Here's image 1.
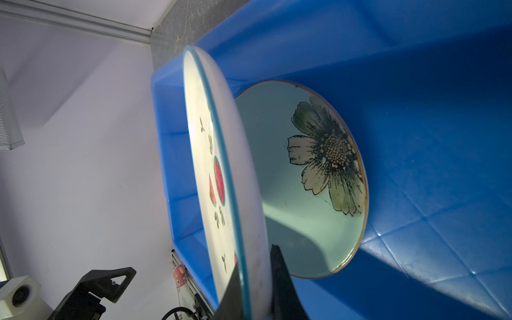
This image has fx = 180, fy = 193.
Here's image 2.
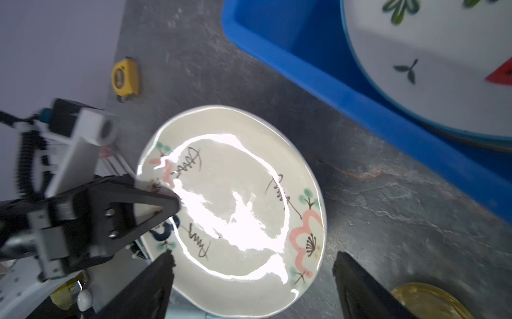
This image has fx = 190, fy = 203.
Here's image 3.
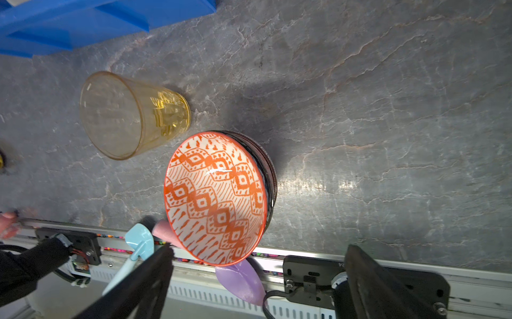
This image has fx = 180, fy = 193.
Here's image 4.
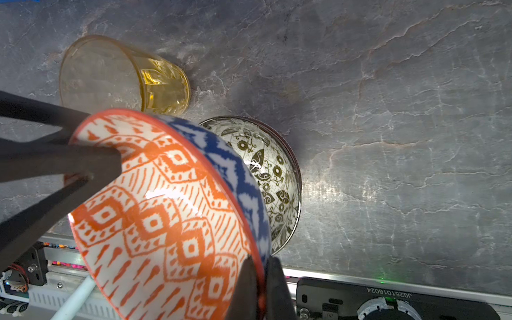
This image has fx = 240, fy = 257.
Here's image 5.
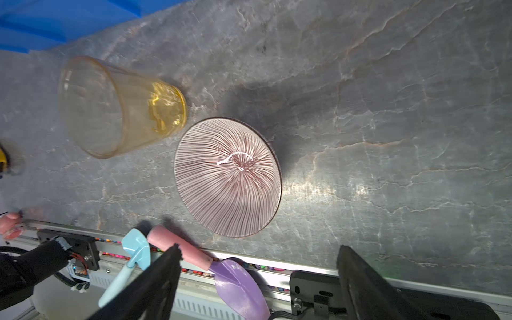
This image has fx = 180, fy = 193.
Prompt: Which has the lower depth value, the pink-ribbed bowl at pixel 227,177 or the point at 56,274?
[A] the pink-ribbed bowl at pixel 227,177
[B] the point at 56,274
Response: [A]

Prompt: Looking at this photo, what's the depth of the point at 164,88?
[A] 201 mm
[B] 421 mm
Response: [A]

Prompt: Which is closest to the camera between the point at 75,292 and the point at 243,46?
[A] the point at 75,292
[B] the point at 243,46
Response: [B]

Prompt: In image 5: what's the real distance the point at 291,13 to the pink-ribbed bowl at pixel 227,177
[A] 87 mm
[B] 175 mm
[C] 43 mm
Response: [B]

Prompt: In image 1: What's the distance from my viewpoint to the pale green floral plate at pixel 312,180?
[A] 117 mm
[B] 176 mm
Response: [B]

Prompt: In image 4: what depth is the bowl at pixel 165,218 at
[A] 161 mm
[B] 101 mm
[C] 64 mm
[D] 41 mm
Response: [A]

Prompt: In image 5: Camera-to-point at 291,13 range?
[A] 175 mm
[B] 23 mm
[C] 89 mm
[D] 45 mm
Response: [A]

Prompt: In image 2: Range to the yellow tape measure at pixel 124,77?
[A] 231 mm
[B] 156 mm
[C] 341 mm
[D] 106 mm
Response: [C]

